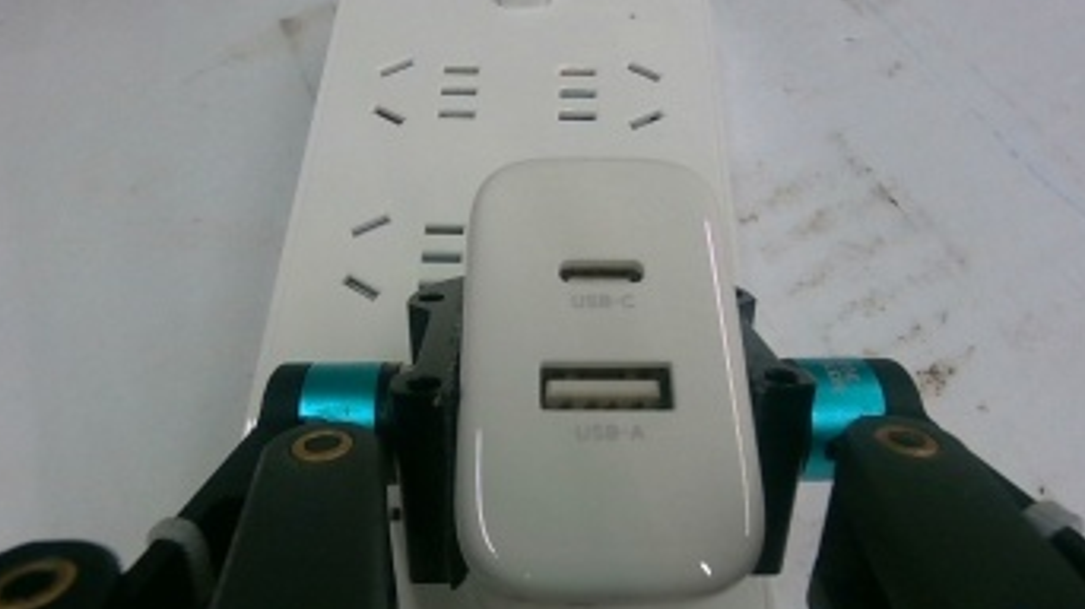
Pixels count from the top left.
Input: teleop here, will the charger fit between the pads at 2 cm open? Answer yes or no.
Output: no
Input: Depth to the charger, please. Answer in cm. No need to be exact.
Output: 8 cm from the camera.
